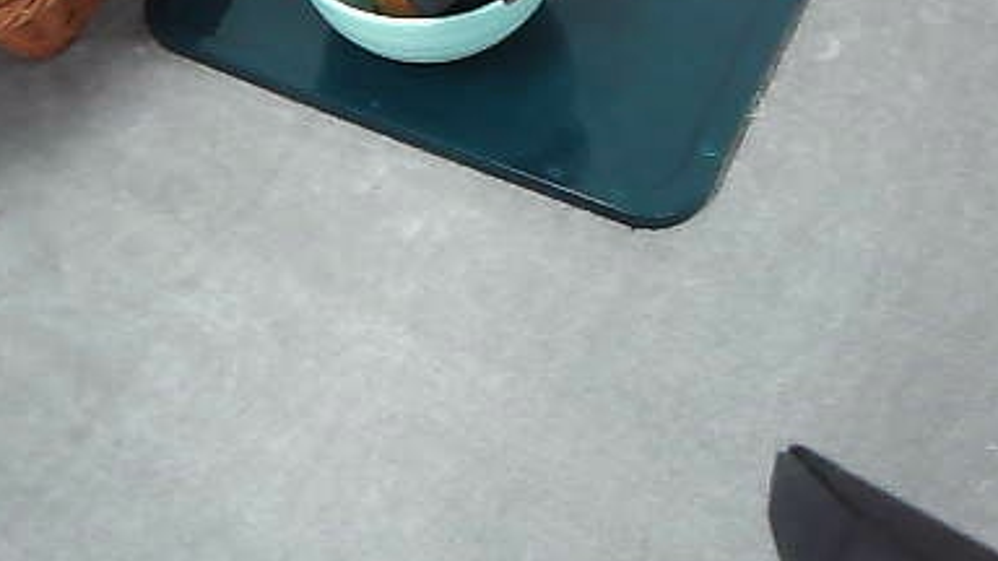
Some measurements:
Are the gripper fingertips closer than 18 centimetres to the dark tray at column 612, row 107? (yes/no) No.
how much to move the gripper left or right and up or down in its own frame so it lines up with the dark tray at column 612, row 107 Right by 11.0 centimetres, down by 6.3 centimetres.
